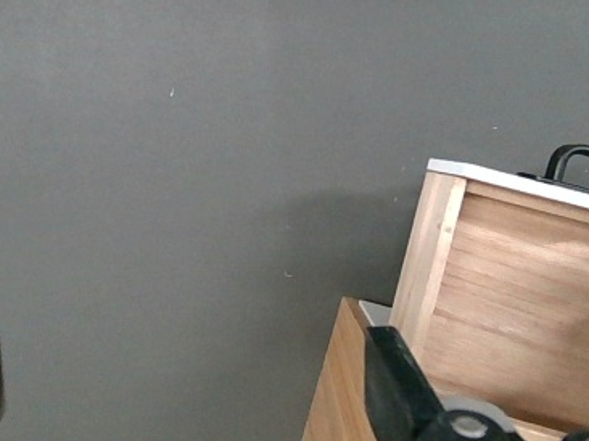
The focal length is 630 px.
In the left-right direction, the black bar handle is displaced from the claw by 259 mm to the right.
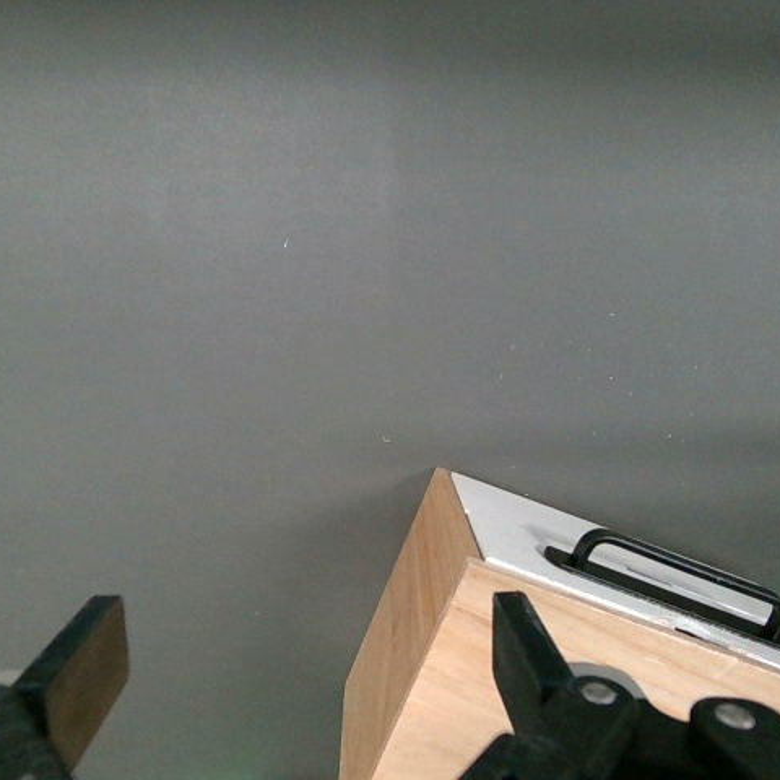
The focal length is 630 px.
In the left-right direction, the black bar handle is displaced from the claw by 186 mm to the right.
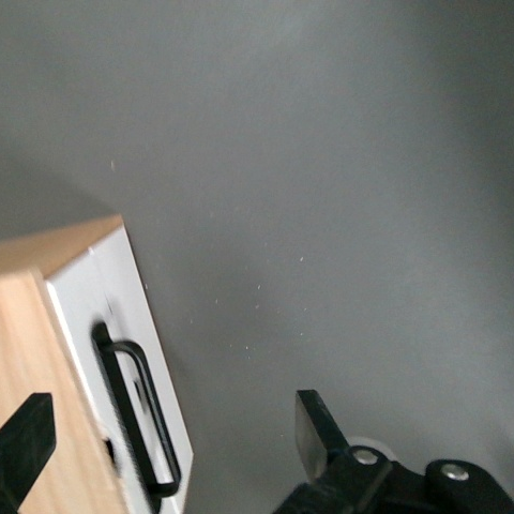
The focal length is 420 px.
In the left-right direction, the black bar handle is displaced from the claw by 31 mm to the left.
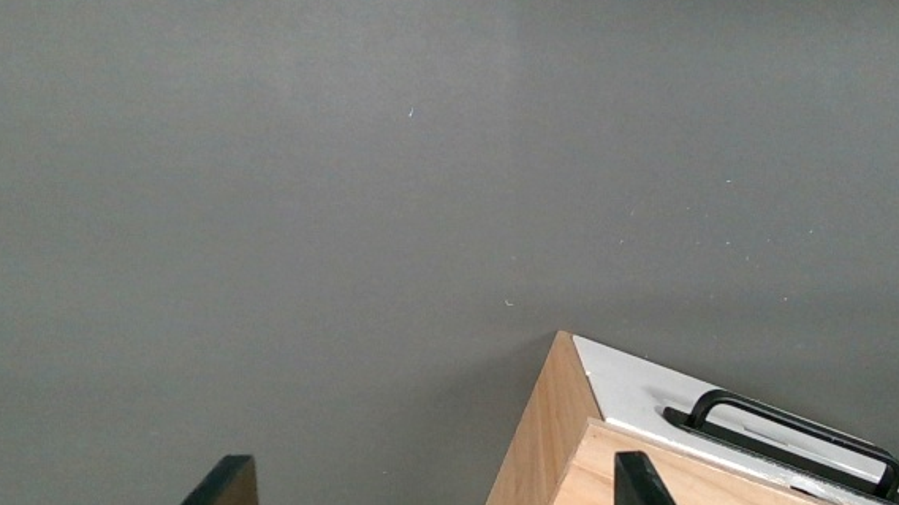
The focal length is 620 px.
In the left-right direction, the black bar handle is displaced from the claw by 312 mm to the right.
